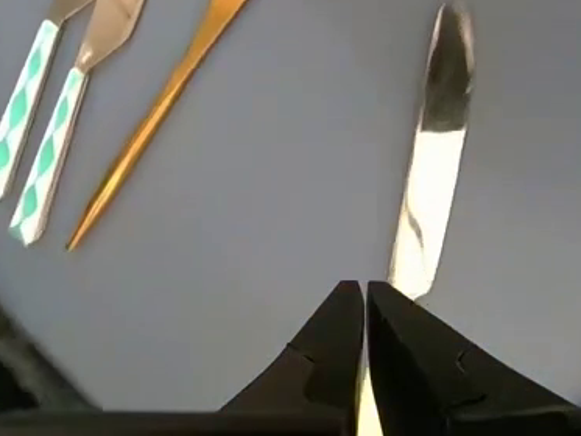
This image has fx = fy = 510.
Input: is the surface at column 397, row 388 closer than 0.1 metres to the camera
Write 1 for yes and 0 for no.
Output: 1
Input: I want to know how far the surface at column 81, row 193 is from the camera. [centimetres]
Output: 26.5 centimetres
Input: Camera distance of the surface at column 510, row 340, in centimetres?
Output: 17.6 centimetres
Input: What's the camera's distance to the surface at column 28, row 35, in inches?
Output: 9.5 inches
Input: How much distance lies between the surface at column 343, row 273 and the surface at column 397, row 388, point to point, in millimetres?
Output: 122 millimetres
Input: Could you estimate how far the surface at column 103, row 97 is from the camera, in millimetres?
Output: 231 millimetres
